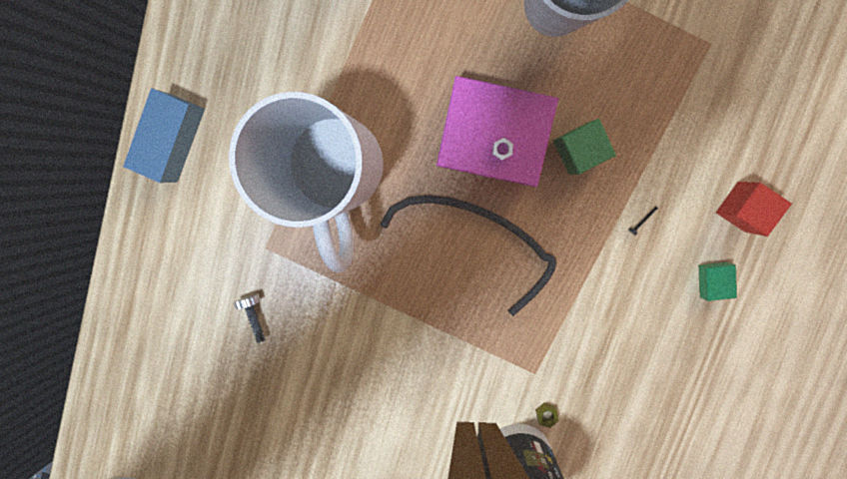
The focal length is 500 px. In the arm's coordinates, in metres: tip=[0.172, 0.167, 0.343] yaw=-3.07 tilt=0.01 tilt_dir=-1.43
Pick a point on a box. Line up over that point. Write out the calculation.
Box: at (494, 122)
Spot straight below the gripper: (446, 243)
Offset right in the picture ≈ 0.031 m
Offset up in the picture ≈ 0.091 m
Picture right, in the arm's axes = (cos(yaw), sin(yaw)) = (cos(-3.07), sin(-3.07)) = (-0.997, -0.072)
Picture up, in the arm's axes = (-sin(yaw), cos(yaw)) = (0.072, -0.997)
Move = offset right × picture right + offset up × picture up = 0.031 × (-0.997, -0.072) + 0.091 × (0.072, -0.997) = (-0.024, -0.093) m
Goal = tip + move = (0.172, 0.167) + (-0.024, -0.093) = (0.148, 0.074) m
Distance to move = √((-0.024)² + (-0.093)²) = 0.096 m
Lined up to begin with (within 0.02 m)? 0.096 ≥ 0.02, so no
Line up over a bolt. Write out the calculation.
Bolt: at (641, 222)
Spot straight below the gripper: (446, 243)
Offset right in the picture ≈ 0.149 m
Offset up in the picture ≈ 0.021 m
Picture right, in the arm's axes = (cos(yaw), sin(yaw)) = (cos(-3.07), sin(-3.07)) = (-0.997, -0.072)
Picture up, in the arm's axes = (-sin(yaw), cos(yaw)) = (0.072, -0.997)
Move = offset right × picture right + offset up × picture up = 0.149 × (-0.997, -0.072) + 0.021 × (0.072, -0.997) = (-0.147, -0.032) m
Goal = tip + move = (0.172, 0.167) + (-0.147, -0.032) = (0.025, 0.135) m
Distance to move = √((-0.147)² + (-0.032)²) = 0.150 m
Lined up to begin with (within 0.02 m)? 0.150 ≥ 0.02, so no
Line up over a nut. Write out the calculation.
Nut: at (509, 149)
Spot straight below the gripper: (446, 243)
Offset right in the picture ≈ 0.040 m
Offset up in the picture ≈ 0.072 m
Picture right, in the arm's axes = (cos(yaw), sin(yaw)) = (cos(-3.07), sin(-3.07)) = (-0.997, -0.072)
Picture up, in the arm's axes = (-sin(yaw), cos(yaw)) = (0.072, -0.997)
Move = offset right × picture right + offset up × picture up = 0.040 × (-0.997, -0.072) + 0.072 × (0.072, -0.997) = (-0.035, -0.075) m
Goal = tip + move = (0.172, 0.167) + (-0.035, -0.075) = (0.137, 0.092) m
Distance to move = √((-0.035)² + (-0.075)²) = 0.083 m
Lined up to begin with (within 0.02 m)? 0.083 ≥ 0.02, so no
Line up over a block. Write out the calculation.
Block: at (584, 147)
Spot straight below the gripper: (446, 243)
Offset right in the picture ≈ 0.095 m
Offset up in the picture ≈ 0.075 m
Picture right, in the arm's axes = (cos(yaw), sin(yaw)) = (cos(-3.07), sin(-3.07)) = (-0.997, -0.072)
Picture up, in the arm's axes = (-sin(yaw), cos(yaw)) = (0.072, -0.997)
Move = offset right × picture right + offset up × picture up = 0.095 × (-0.997, -0.072) + 0.075 × (0.072, -0.997) = (-0.089, -0.082) m
Goal = tip + move = (0.172, 0.167) + (-0.089, -0.082) = (0.083, 0.085) m
Distance to move = √((-0.089)² + (-0.082)²) = 0.121 m
Lined up to begin with (within 0.02 m)? 0.121 ≥ 0.02, so no
